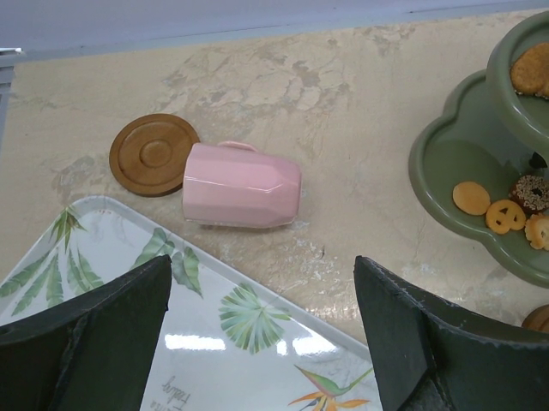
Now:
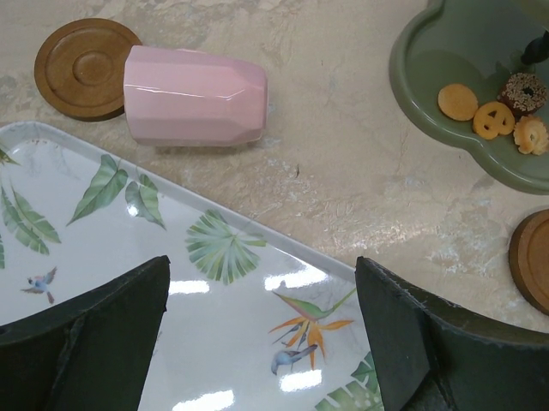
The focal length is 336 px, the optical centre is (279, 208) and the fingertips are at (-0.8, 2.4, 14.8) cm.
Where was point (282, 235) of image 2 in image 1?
[305, 311]
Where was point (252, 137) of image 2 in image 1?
[285, 221]
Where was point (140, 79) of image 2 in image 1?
[198, 172]
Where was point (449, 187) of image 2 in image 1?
[463, 276]
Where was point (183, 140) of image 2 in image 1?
[226, 222]
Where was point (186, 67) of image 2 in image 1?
[235, 164]
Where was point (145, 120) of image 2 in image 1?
[198, 205]
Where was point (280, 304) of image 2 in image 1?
[300, 377]
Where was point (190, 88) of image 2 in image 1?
[237, 182]
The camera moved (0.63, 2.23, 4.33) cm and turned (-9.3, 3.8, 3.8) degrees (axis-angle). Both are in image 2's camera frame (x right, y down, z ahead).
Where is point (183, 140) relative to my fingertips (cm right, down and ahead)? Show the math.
In image 1: (226, 222)
Lens distortion: small
Without the rotation = (226, 222) rotated by (9.3, -3.8, -3.8) degrees = (202, 171)
Disparity in y = 171 - 140 = 31 px
Pixels from centre = 171 - 208 = -37 px
Depth = (focal length × move down - pixels from centre × move ahead) / disparity = (336 × 2.23 - (-37) × 4.33) / 31 = (749.28 - (-160.21)) / 31 = 909.49 / 31 = 29.3 cm
Right of the camera = (x - centre x) × depth / focal length = (183 - 279) × 29.3 / 336 = -8.4 cm
Down from the camera = (y - centre y) × depth / focal length = (140 - 208) × 29.3 / 336 = -5.9 cm
Offset = (right, down, depth) - fingertips = (-8.4, -5.9, 29.3) - (-0.8, 2.4, 14.8) = (-7.6, -8.3, 14.5) cm
Between the fingers? no
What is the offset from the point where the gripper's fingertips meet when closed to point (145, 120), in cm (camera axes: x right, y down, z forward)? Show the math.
In image 1: (198, 205)
Lens distortion: small
Without the rotation = (198, 205) rotated by (9.3, -3.8, -3.8) degrees = (171, 156)
Disparity in y = 156 - 120 = 36 px
Pixels from centre = 156 - 208 = -52 px
Depth = (focal length × move down - pixels from centre × move ahead) / disparity = (336 × 2.23 - (-52) × 4.33) / 36 = (749.28 - (-225.16)) / 36 = 974.44 / 36 = 27.1 cm
Right of the camera ≈ -11.0 cm
Down from the camera ≈ -7.2 cm
Offset = (right, down, depth) - fingertips = (-11.0, -7.2, 27.1) - (-0.8, 2.4, 14.8) = (-10.2, -9.6, 12.3) cm
Between the fingers? no
